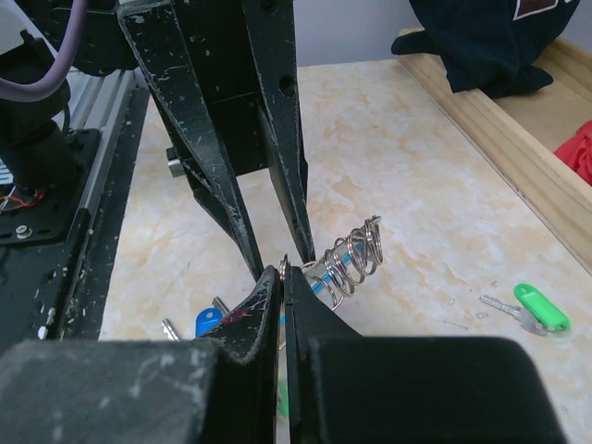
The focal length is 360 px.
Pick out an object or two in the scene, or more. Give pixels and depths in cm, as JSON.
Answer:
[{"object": "table", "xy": [541, 308], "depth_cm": 29.4}]

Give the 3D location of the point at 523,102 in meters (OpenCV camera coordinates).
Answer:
(0.335, -0.181, 0.529)

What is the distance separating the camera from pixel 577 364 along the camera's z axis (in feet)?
0.880

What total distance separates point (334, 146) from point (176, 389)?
1.487 ft

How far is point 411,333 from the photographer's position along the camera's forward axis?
0.288 meters

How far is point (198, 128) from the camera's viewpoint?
154 millimetres

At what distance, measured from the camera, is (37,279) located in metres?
0.324

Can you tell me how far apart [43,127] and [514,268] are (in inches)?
18.90

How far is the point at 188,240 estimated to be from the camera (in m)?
0.358

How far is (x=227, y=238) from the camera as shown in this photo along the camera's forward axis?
360 mm

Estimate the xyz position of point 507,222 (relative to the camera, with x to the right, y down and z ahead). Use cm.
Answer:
(21.7, -0.3, 36.9)

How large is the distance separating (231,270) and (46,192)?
23.2cm

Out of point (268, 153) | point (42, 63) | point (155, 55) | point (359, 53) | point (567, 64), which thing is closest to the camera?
point (155, 55)

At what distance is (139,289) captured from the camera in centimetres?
31.9

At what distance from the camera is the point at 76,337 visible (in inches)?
11.83

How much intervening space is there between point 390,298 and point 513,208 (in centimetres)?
18.6

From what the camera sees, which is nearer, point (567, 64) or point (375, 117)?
point (375, 117)

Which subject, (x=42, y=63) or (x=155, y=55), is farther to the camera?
(x=42, y=63)
